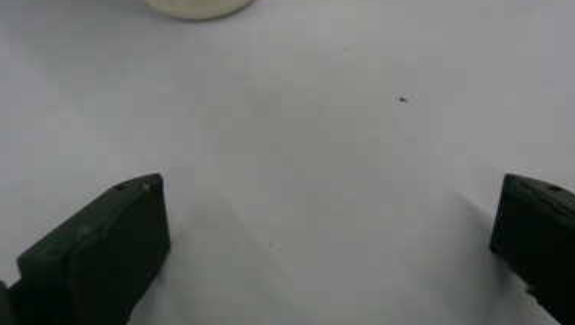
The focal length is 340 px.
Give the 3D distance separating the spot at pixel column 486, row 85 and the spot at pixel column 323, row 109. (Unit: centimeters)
6.1 centimeters.
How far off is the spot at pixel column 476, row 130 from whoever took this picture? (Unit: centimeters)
11.1 centimeters.
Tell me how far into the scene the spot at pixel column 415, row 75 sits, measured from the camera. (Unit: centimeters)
12.3 centimeters.
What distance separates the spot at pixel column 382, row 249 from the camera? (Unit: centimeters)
9.5 centimeters.
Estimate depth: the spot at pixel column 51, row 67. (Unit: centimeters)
13.1 centimeters.
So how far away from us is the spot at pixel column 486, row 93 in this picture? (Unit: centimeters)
11.8 centimeters.
